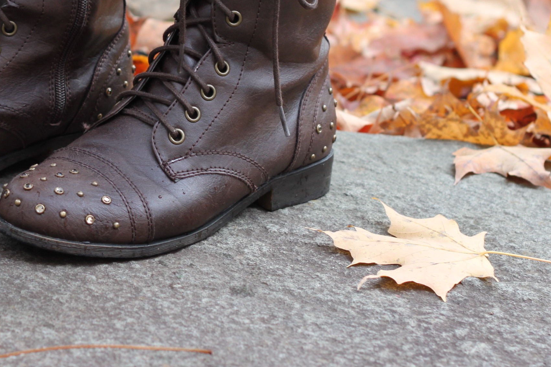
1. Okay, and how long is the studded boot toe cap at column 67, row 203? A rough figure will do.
9 centimetres
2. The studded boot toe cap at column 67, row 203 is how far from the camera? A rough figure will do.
88 centimetres
